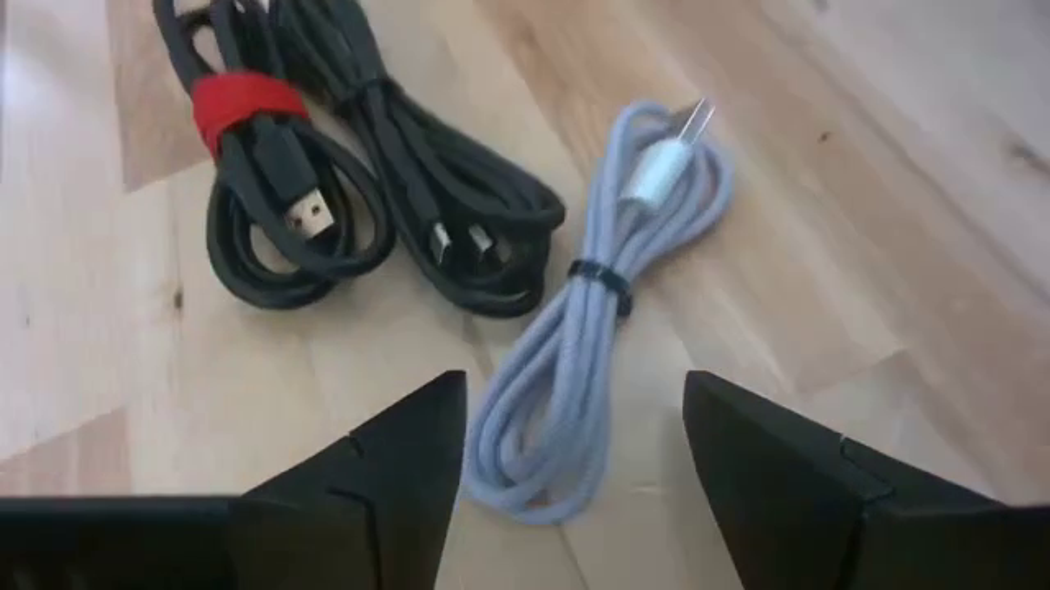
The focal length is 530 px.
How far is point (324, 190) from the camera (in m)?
0.14
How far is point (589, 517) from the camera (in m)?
0.12
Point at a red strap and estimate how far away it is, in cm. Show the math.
Position in the image: (235, 95)
Endpoints: (197, 123), (287, 83)
Span in the image = √((287 - 197)² + (123 - 83)²) = 98 px
Physical span ≈ 2.7 cm
Depth = focal length · physical span / span in the image = 530 · 2.7 / 98 = 14.6 cm
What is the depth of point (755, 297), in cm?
13.0
